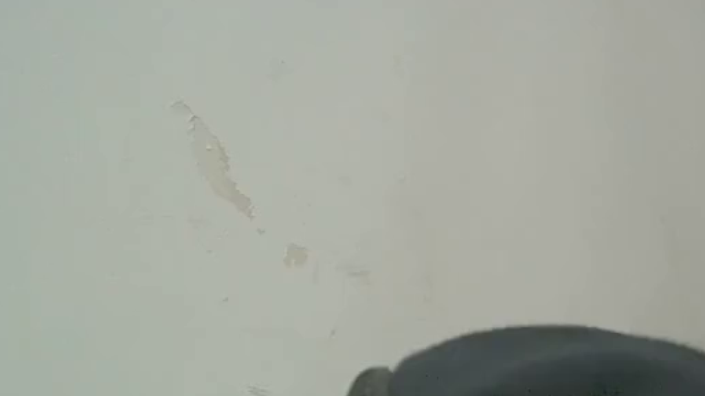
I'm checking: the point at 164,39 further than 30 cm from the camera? Yes.
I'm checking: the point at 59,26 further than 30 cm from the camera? Yes.
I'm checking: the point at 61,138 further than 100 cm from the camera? No.
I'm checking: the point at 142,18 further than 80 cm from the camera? No.
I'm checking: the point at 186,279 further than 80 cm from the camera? No.
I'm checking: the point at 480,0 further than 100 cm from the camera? No.
